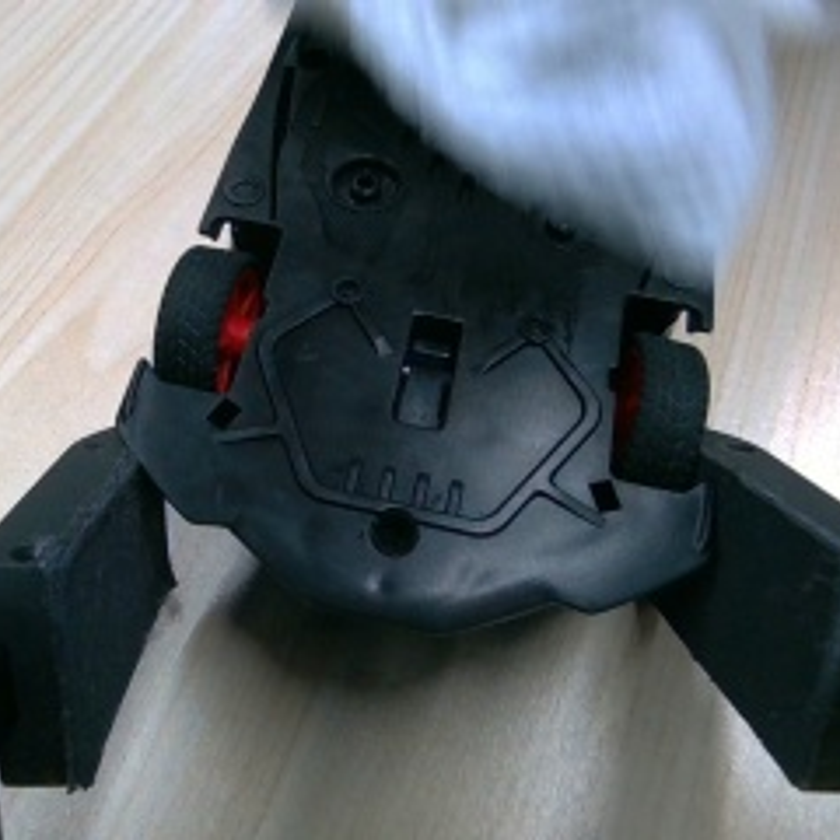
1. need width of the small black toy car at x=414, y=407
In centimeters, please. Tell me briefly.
6.3 centimetres
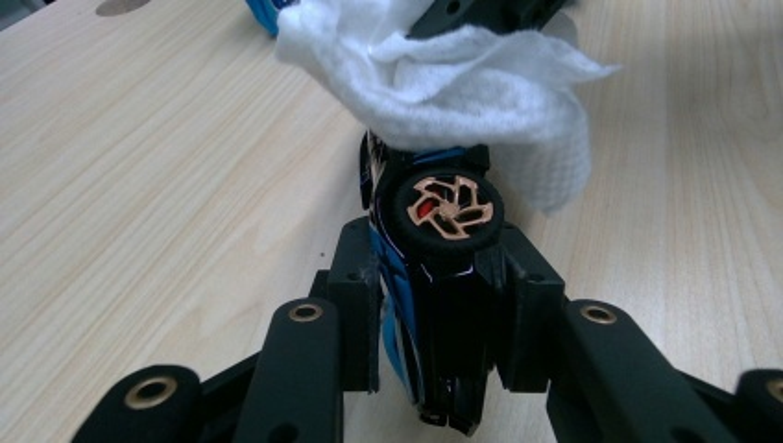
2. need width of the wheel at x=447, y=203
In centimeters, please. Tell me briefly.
2.0 centimetres
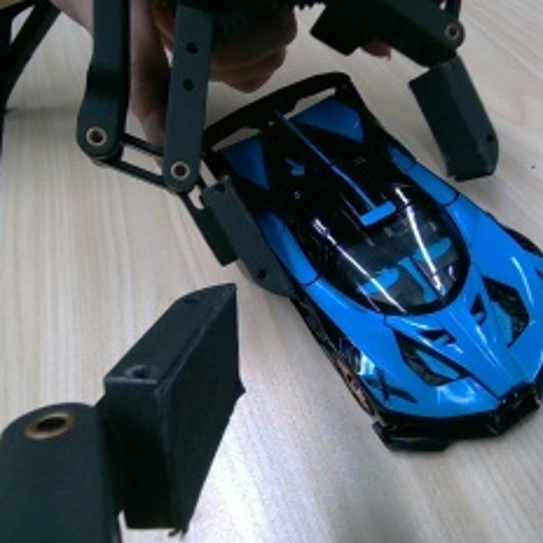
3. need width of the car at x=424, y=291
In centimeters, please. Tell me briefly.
6.3 centimetres
